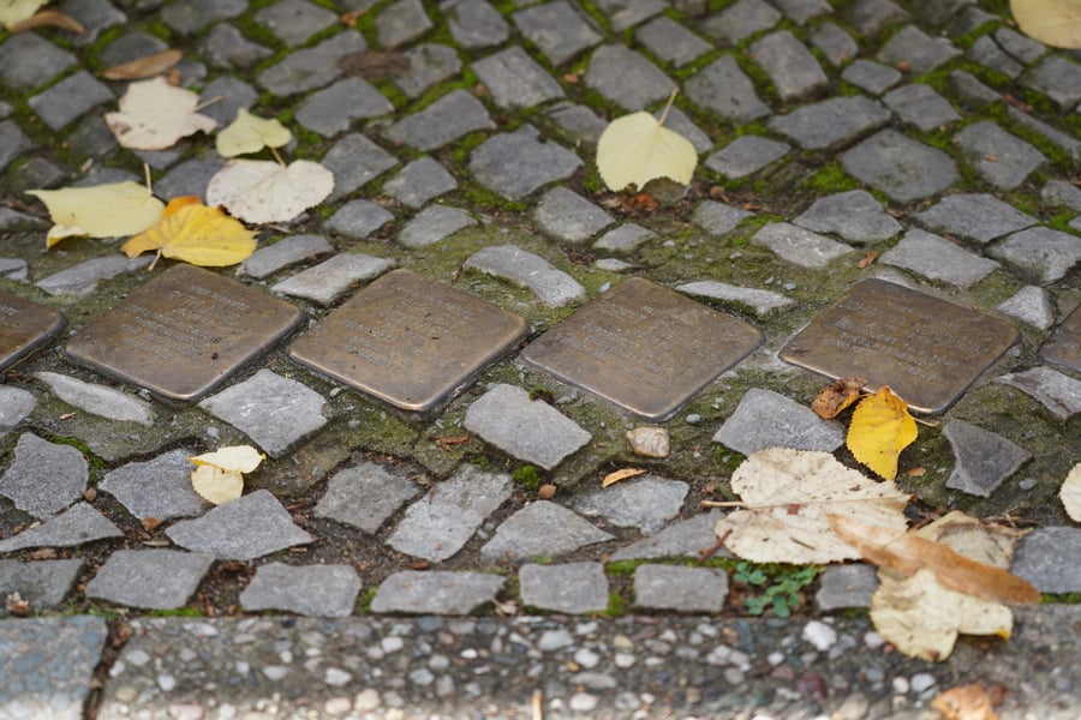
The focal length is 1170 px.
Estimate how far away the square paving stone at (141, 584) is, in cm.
203.9
